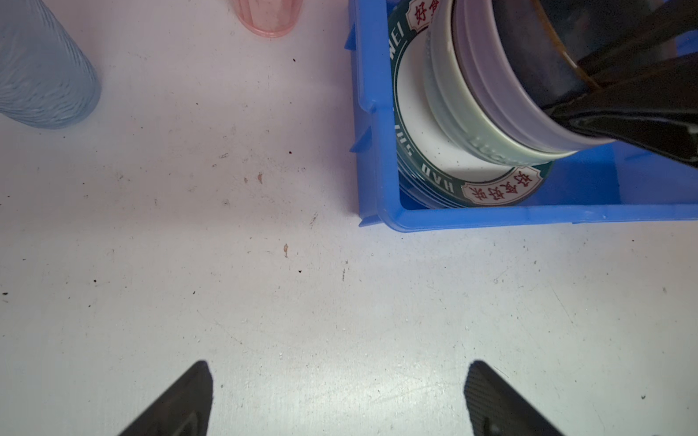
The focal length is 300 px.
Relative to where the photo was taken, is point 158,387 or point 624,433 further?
point 624,433

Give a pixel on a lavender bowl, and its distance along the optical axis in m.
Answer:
(505, 89), 0.176 m

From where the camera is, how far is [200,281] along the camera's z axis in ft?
0.79

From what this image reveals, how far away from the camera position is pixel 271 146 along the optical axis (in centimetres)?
26.5

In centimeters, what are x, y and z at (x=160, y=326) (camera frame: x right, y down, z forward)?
(-14.7, 7.9, 22.9)

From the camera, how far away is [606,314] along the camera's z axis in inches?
13.80

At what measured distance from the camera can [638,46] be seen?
144 millimetres

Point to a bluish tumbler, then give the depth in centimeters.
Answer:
[1,48], 14.9 centimeters

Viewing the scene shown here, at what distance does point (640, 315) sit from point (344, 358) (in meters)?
0.36

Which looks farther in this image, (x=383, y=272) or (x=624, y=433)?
(x=624, y=433)

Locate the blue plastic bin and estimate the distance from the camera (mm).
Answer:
(509, 218), 207 mm

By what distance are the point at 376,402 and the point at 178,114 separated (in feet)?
0.96

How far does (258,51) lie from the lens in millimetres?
271

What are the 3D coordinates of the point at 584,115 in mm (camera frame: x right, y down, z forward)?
(128, -52, 164)

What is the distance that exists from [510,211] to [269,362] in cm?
21.6

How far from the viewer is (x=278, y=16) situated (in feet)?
0.82

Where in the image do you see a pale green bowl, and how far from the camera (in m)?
(459, 107), 0.207 m

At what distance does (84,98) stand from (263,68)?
0.460 ft

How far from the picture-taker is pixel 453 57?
19.6cm

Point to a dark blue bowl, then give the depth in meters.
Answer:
[528, 20], 0.160 meters

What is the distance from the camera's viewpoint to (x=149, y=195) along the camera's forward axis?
9.25 inches

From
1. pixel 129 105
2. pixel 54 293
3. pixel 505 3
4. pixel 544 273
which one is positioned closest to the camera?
pixel 505 3
